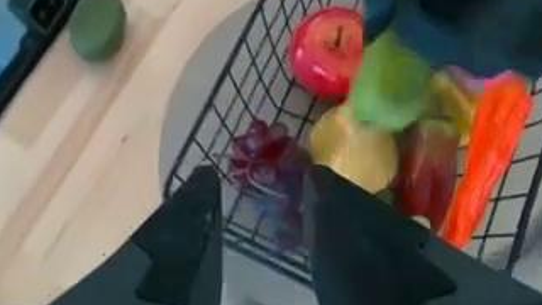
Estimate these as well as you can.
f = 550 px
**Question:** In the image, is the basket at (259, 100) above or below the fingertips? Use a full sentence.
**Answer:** In the image, the basket at (259, 100) is above the fingertips.

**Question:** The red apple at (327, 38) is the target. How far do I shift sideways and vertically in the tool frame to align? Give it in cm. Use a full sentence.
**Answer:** The in-plane displacement from the gripper axis to the red apple at (327, 38) amounts to 8.8 centimeters to the right and 5.9 centimeters down.

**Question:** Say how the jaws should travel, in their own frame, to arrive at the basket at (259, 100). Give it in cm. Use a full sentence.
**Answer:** In the gripper's own frame, the offset from the fingertips to the basket at (259, 100) is 3.6 centimeters to the right, 13.2 centimeters down and 39.6 centimeters forward.

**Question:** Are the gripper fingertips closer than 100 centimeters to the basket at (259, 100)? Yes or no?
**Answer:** Yes.

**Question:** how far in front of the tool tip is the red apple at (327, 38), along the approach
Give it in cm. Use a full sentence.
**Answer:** In the gripper's forward direction, the gap from the tips to the red apple at (327, 38) measures 35.5 centimeters.

